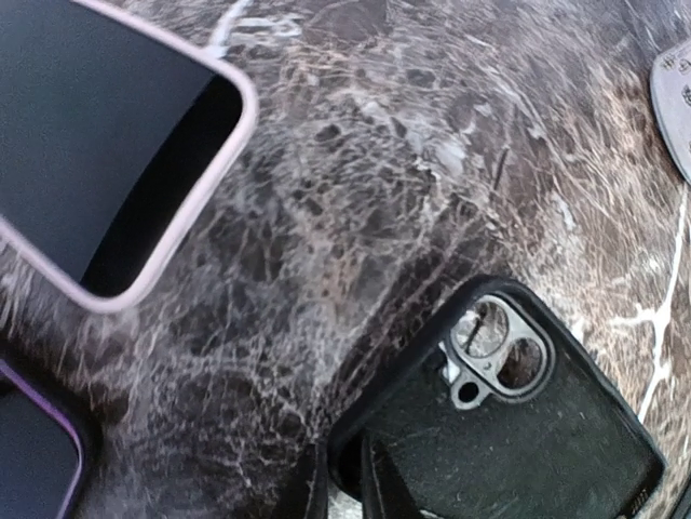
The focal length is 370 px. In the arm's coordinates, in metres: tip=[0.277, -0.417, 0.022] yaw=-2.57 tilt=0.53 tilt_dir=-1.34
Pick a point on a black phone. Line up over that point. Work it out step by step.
Black phone: at (49, 431)
Going straight down, the gripper lands at: (341, 449)
Gap right in the picture ≈ -0.085 m
Gap up in the picture ≈ 0.006 m
Picture right, in the arm's axes = (cos(yaw), sin(yaw)) = (cos(-2.57), sin(-2.57)) = (-0.841, -0.541)
Picture up, in the arm's axes = (-sin(yaw), cos(yaw)) = (0.541, -0.841)
Move = gap right × picture right + gap up × picture up = -0.085 × (-0.841, -0.541) + 0.006 × (0.541, -0.841) = (0.075, 0.041) m
Goal = tip + move = (0.277, -0.417) + (0.075, 0.041) = (0.352, -0.376) m
Distance to move = √(0.075² + 0.041²) = 0.085 m
Already lined up (within 0.02 m)? 0.085 ≥ 0.02, so no
